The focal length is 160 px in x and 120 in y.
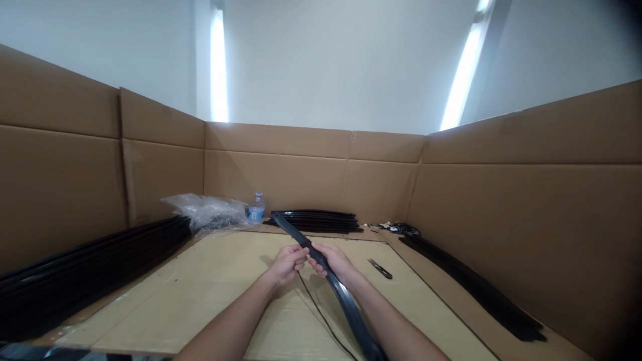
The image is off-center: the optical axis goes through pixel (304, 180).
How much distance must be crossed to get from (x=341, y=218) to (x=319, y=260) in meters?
0.450

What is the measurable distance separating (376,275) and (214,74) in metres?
1.430

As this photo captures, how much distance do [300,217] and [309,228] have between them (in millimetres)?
82

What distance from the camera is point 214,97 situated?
3.015 feet

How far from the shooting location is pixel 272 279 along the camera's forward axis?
1.120ft

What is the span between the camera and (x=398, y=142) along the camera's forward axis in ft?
2.531

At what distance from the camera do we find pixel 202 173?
0.835 m

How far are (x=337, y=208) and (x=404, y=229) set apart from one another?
0.349m

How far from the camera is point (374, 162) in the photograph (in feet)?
2.596

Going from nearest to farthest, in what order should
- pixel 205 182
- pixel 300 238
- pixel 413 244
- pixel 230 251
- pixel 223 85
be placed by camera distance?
pixel 300 238
pixel 230 251
pixel 413 244
pixel 205 182
pixel 223 85

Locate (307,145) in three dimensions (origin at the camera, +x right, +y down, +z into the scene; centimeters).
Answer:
(1.7, -22.5, 77.4)

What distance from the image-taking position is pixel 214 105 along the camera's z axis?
92.4 cm

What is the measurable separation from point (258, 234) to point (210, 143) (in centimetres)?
62.3

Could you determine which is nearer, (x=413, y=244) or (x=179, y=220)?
(x=179, y=220)

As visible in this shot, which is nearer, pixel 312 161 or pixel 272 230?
pixel 272 230

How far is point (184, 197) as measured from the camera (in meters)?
0.662

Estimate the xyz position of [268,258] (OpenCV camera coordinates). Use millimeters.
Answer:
(-116, 333, 504)

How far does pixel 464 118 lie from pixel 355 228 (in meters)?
1.010

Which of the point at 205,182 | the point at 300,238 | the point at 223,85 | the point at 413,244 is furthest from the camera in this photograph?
the point at 223,85

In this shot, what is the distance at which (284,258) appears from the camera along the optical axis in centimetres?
36.6

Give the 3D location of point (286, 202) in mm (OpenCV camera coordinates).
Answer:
(-94, 157, 836)

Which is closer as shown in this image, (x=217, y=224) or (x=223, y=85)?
(x=217, y=224)

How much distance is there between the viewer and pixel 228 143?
0.784 m
